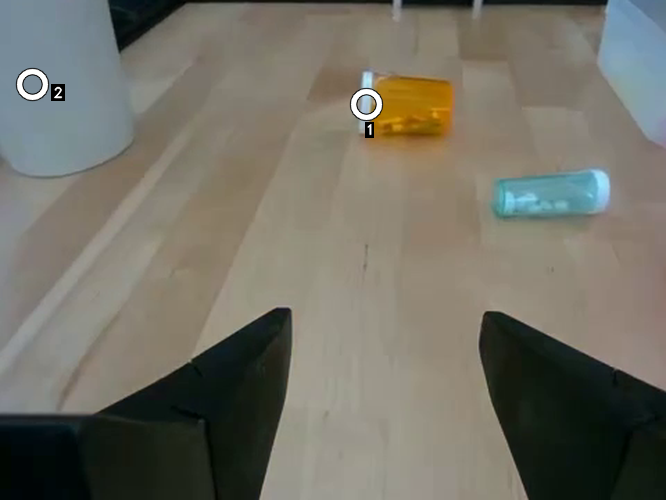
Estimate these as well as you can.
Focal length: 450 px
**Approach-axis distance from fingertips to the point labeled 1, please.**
approximately 26.2 centimetres

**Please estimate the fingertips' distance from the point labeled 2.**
approximately 29.6 centimetres

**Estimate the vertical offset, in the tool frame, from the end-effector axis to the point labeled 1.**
up 4.6 centimetres

